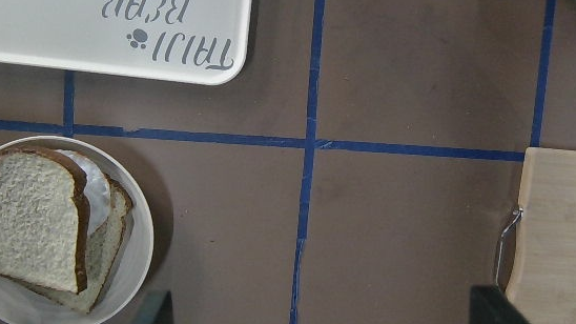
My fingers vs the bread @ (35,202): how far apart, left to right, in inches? 10 inches to the left
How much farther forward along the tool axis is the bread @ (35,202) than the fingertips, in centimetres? 30 centimetres
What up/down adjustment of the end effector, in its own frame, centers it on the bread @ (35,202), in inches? 2 inches down
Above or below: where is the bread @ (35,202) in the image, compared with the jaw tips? above
